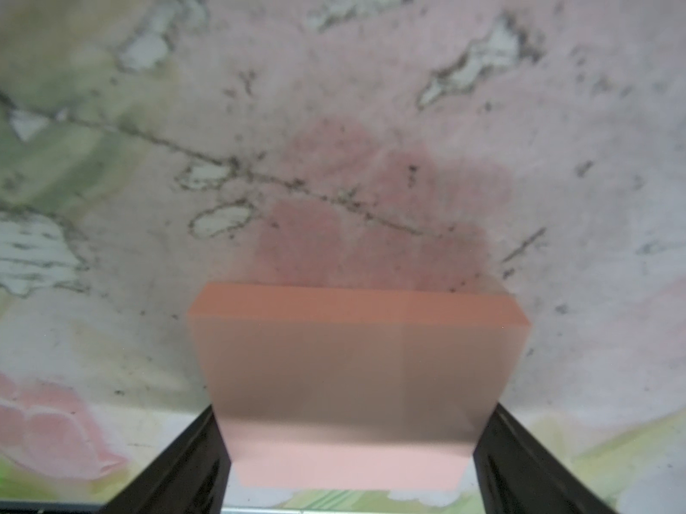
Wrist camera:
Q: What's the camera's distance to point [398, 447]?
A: 9 cm
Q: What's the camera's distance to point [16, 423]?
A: 11 cm
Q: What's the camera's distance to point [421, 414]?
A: 8 cm
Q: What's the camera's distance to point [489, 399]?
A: 7 cm
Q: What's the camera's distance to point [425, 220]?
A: 6 cm
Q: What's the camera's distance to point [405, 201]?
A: 6 cm
